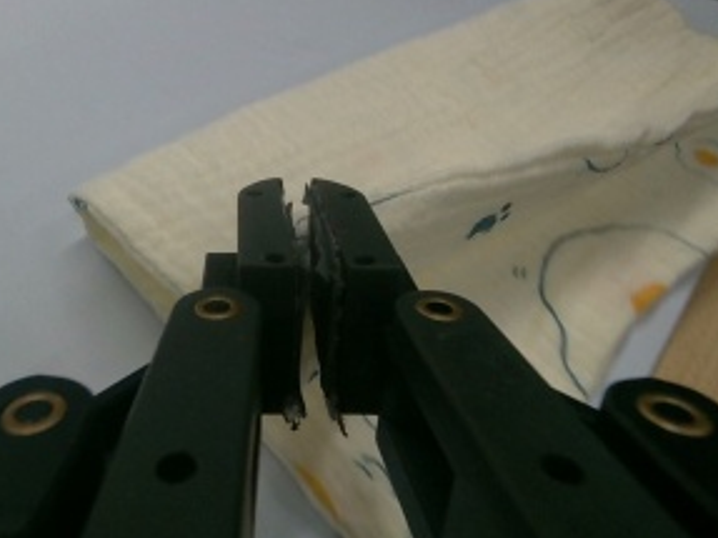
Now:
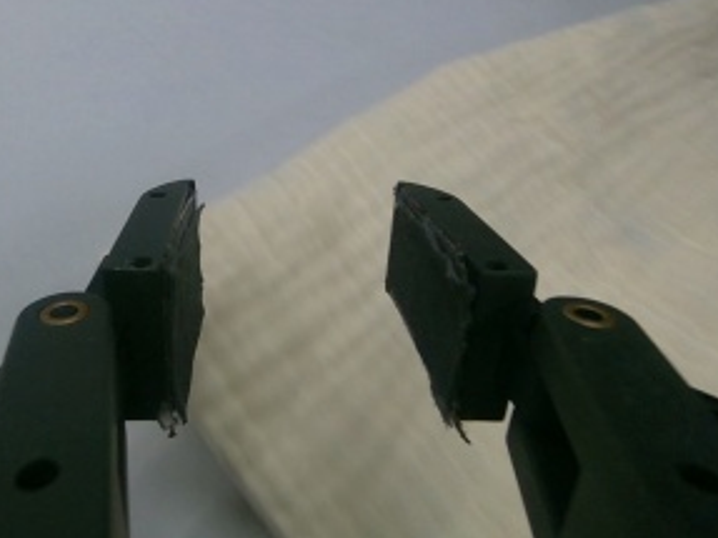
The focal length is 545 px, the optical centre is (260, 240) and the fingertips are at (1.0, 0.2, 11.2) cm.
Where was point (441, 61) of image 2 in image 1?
[369, 52]
